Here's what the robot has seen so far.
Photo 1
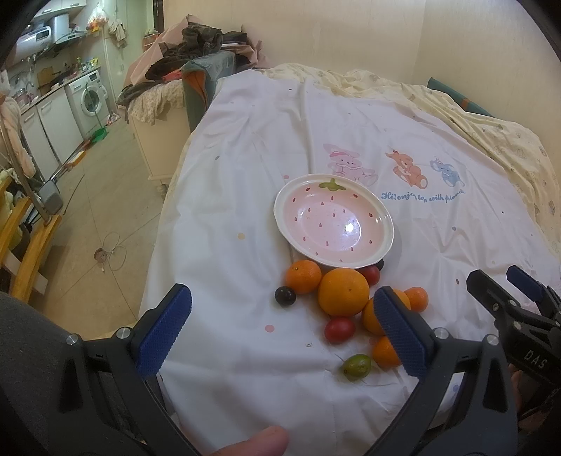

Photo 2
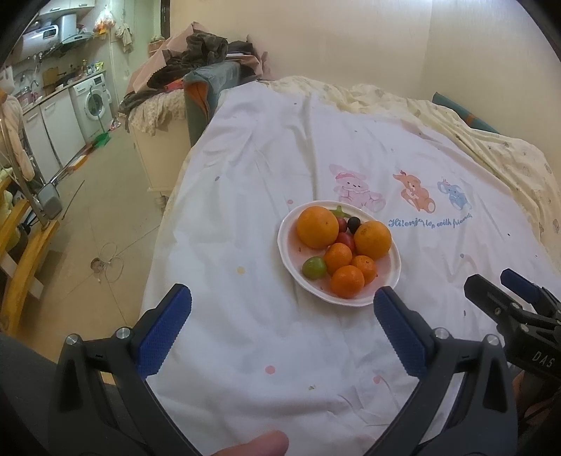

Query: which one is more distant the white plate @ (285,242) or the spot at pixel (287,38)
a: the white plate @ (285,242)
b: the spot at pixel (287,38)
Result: b
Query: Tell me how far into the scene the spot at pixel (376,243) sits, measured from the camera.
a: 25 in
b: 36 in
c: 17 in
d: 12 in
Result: d
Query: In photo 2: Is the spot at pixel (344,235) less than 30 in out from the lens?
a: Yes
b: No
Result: a
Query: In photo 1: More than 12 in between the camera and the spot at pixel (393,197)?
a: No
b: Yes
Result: b
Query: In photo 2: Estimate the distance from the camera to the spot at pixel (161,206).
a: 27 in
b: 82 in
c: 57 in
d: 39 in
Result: d
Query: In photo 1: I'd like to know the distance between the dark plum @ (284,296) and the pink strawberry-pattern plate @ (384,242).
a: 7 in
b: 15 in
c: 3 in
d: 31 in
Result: a
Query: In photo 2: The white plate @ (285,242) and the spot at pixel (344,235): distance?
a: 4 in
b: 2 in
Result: a
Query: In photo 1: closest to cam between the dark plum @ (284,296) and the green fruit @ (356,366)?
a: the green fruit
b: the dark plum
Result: a
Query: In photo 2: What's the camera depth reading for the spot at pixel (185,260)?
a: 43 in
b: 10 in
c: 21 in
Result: b
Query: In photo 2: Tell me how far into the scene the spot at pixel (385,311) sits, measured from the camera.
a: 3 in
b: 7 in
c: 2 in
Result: a
